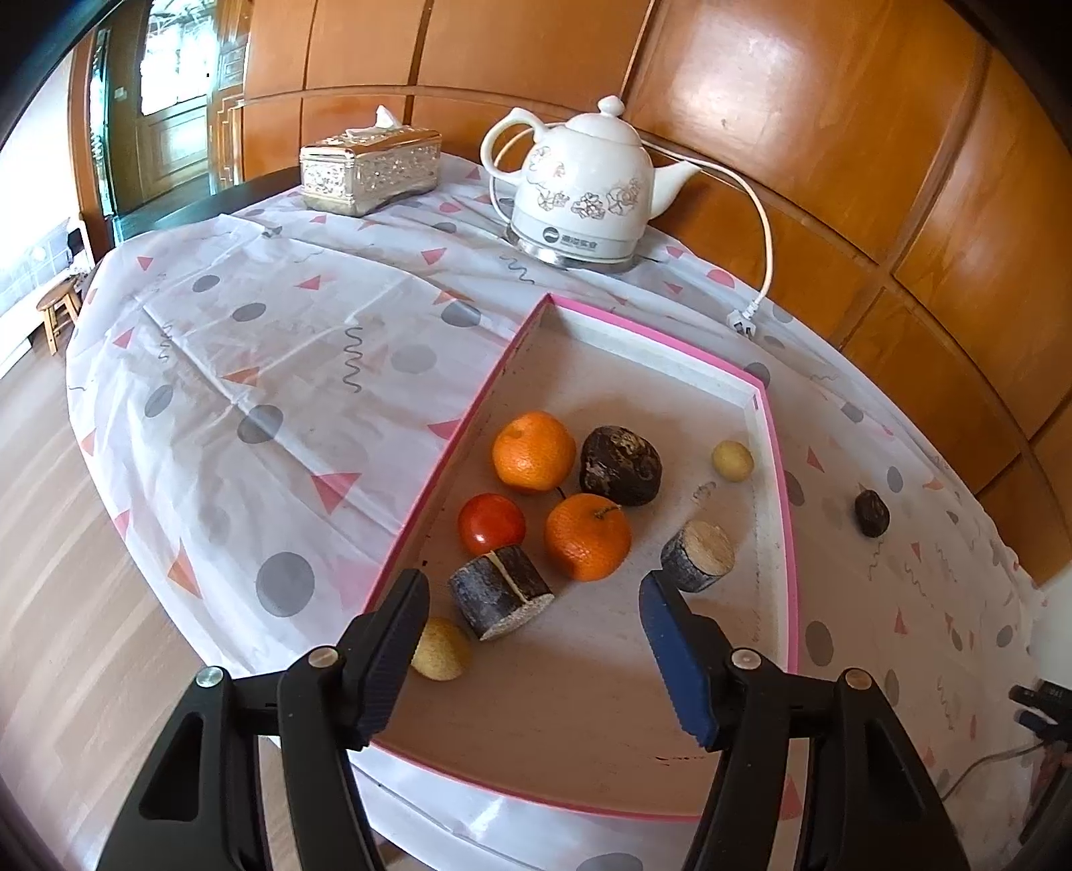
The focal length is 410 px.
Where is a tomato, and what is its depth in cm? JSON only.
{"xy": [490, 522], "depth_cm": 17.2}
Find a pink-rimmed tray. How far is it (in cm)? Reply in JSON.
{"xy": [777, 508], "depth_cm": 21.6}
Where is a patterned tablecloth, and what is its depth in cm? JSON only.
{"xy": [282, 375], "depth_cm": 22.9}
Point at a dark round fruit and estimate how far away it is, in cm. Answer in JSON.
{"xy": [621, 465], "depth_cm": 20.4}
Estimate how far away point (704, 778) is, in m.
0.136
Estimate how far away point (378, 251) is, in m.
0.352
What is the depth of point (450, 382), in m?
0.256
